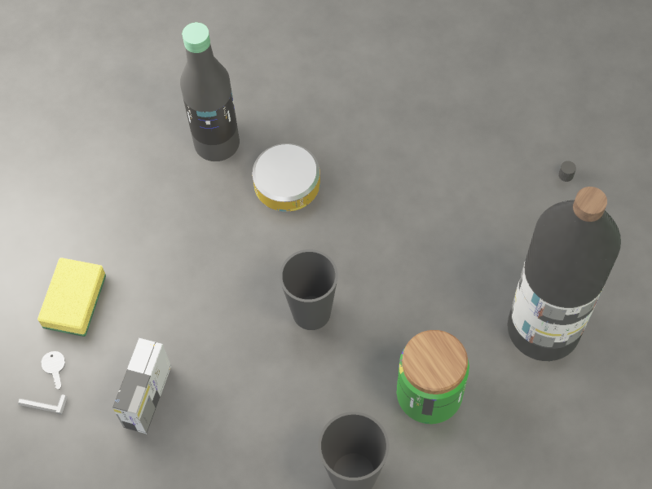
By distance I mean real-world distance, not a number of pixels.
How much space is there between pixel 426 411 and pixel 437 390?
0.063 meters

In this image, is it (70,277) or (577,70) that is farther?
(577,70)

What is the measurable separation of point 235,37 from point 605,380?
26.60 inches

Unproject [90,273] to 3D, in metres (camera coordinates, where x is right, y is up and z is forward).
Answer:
(-0.285, -0.035, 1.410)

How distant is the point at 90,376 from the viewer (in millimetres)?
1379

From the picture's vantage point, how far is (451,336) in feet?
4.177

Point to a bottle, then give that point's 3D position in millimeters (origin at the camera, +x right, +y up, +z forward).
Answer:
(563,275), at (240, -32, 1175)

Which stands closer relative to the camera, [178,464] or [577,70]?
[178,464]

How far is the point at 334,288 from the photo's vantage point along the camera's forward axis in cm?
131.1

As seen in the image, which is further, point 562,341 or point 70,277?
point 70,277

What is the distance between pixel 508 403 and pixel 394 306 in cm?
17.9

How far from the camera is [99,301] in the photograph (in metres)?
1.422

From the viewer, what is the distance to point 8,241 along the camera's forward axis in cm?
146.3

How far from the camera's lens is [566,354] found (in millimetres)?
1372

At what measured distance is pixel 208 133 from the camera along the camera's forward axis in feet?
4.755

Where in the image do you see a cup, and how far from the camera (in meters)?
(309,284), 1.391 meters

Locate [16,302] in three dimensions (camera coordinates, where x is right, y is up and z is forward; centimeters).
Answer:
(-37.9, -7.1, 142.4)

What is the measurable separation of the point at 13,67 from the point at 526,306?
2.553ft

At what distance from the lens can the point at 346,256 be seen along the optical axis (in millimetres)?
1444
